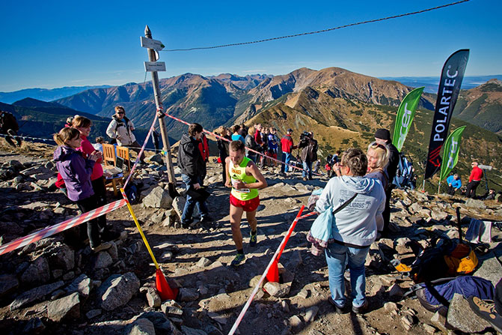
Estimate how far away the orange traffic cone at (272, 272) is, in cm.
370.5
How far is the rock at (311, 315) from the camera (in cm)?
318.5
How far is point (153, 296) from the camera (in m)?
3.193
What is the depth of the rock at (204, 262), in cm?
434.0
